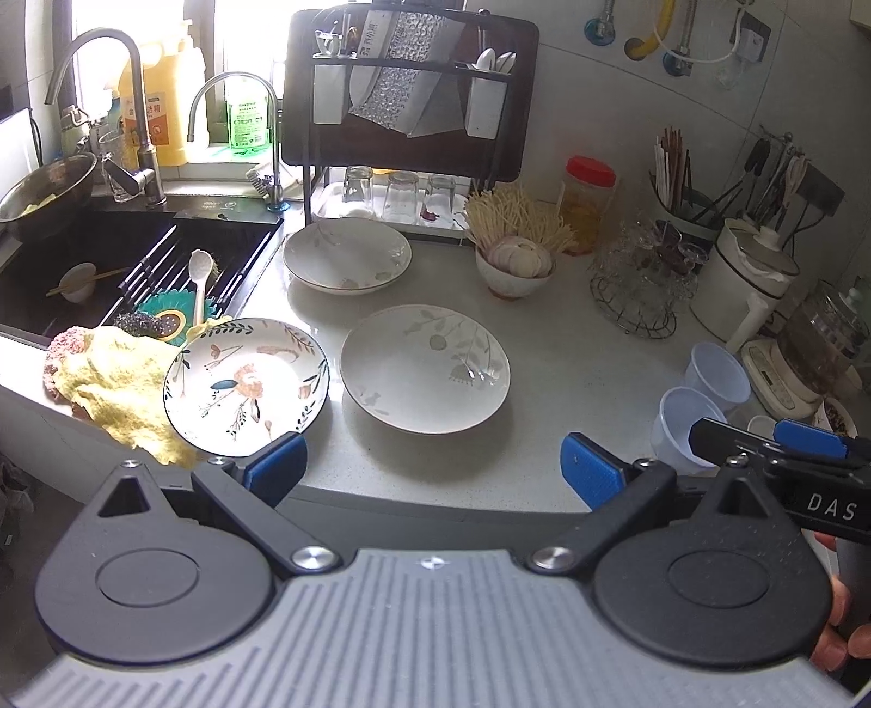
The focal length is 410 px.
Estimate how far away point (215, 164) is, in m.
0.739
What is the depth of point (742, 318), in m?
0.569
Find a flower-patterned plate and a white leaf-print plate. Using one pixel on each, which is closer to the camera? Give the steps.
Flower-patterned plate: pixel (246, 384), depth ~ 42.0 cm
White leaf-print plate: pixel (425, 368), depth ~ 47.4 cm
Compare the depths: 42.0 < 47.4
Closer to the camera: flower-patterned plate
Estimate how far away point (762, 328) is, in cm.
65.8
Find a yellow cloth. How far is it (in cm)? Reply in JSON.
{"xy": [117, 382], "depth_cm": 37.0}
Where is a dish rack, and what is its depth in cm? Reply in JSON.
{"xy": [405, 63], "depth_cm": 46.3}
